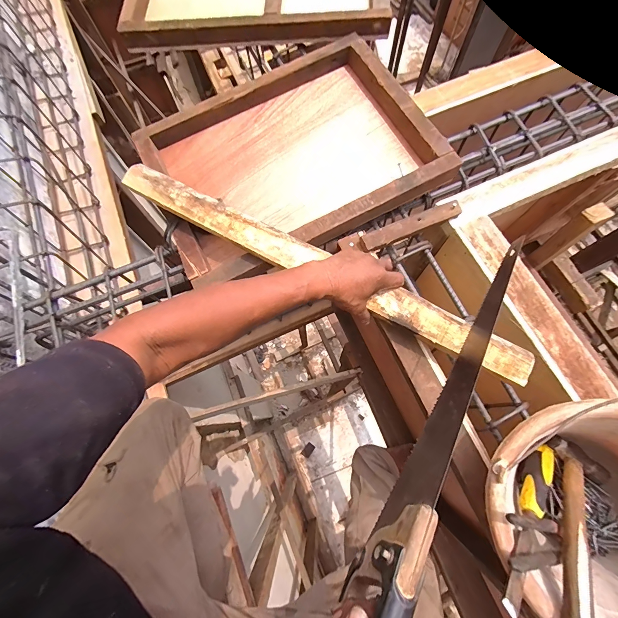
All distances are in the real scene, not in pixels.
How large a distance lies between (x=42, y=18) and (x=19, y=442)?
6.774 ft

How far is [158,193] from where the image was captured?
0.538 meters

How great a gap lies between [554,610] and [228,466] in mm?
1628

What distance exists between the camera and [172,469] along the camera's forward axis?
0.504m

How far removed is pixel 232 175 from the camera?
64.2cm

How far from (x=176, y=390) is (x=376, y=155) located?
3.548 ft

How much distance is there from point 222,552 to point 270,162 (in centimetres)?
82.8

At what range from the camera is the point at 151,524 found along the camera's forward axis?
43.5 centimetres

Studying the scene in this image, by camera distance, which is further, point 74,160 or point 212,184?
point 74,160

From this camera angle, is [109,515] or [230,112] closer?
[109,515]

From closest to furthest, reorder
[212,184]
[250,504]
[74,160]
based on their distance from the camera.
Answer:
[212,184] → [74,160] → [250,504]

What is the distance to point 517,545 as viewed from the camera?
35.1 centimetres

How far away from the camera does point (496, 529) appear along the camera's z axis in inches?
14.01

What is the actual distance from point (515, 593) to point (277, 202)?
0.646 meters

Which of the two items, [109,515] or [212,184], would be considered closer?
[109,515]

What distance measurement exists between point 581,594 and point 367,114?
803mm

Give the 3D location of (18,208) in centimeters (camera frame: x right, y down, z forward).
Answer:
(-76.6, -26.6, 81.5)

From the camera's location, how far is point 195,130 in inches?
26.34

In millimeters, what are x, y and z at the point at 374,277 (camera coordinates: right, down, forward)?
(92, -45, 433)

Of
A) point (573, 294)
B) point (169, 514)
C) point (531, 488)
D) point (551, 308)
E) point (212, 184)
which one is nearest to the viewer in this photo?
point (531, 488)

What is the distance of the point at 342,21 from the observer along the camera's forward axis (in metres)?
0.742

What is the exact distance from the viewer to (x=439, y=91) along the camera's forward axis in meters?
0.670

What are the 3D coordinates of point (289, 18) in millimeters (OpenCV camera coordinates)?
(-47, -698, 742)
